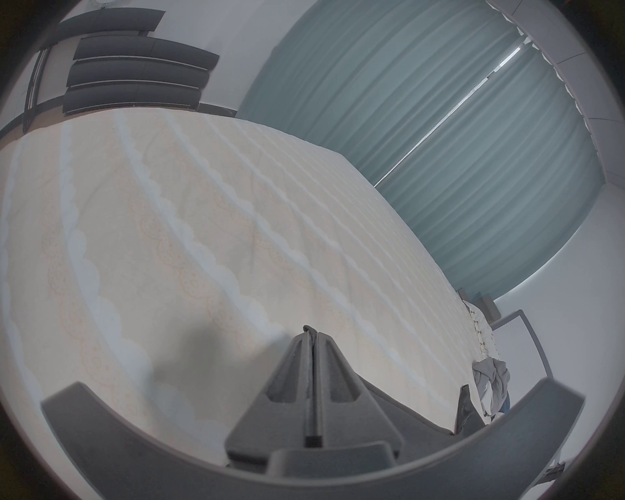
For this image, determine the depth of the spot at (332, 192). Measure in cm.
38.3 centimetres
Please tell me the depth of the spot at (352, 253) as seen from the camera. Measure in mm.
262 millimetres
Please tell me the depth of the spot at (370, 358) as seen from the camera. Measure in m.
0.155 metres
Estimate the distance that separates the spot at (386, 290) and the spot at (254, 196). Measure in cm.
24.7 centimetres
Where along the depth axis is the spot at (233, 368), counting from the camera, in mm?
84 millimetres
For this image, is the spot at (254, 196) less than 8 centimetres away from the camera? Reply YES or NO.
NO
